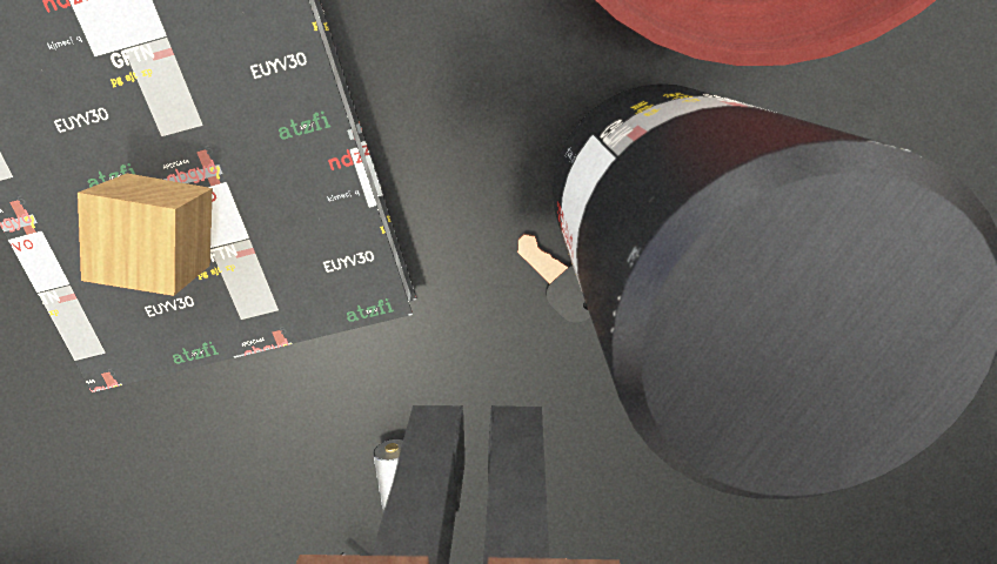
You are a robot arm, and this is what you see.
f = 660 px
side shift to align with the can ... 4.9cm right.
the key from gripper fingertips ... 8.6cm.
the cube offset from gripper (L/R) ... 9.5cm left.
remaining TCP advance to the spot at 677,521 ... 8.6cm.
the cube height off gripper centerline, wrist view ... 3.5cm up.
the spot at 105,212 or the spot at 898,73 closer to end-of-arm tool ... The spot at 105,212.
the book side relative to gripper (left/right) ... Left.
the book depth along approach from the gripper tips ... 6.9cm.
